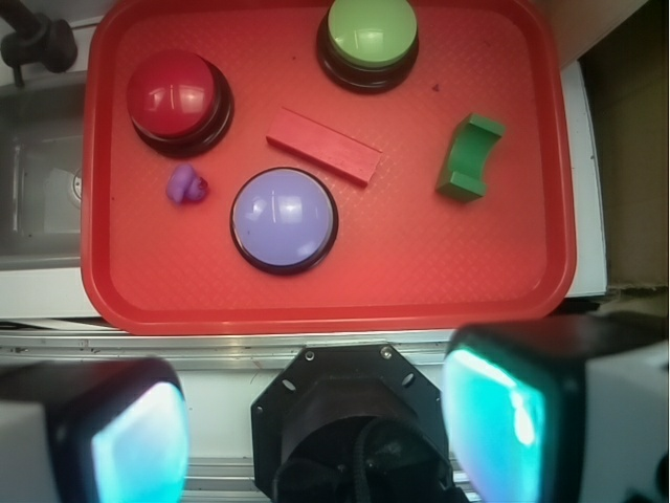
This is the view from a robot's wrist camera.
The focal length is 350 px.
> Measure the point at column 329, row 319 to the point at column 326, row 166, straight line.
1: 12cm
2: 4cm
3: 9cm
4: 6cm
1
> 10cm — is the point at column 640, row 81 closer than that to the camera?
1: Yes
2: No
2
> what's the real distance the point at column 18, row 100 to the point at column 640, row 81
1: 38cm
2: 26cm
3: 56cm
3
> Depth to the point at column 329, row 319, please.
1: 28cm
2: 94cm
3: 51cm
1
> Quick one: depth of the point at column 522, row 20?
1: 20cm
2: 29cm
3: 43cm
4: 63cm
2
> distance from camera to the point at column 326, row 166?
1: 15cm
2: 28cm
2
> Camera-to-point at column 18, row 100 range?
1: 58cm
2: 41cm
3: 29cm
3
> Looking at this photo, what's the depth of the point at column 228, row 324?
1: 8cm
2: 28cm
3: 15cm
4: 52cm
2
